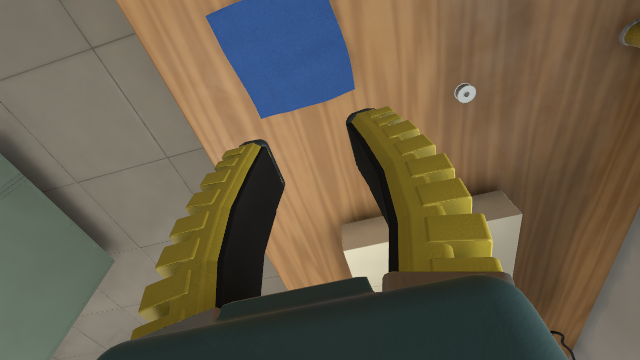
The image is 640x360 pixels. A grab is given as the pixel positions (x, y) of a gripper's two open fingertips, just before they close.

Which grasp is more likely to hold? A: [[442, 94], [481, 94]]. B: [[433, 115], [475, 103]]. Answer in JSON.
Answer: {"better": "A", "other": "slips"}

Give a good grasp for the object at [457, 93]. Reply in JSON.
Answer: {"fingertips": [[449, 105], [478, 76]]}

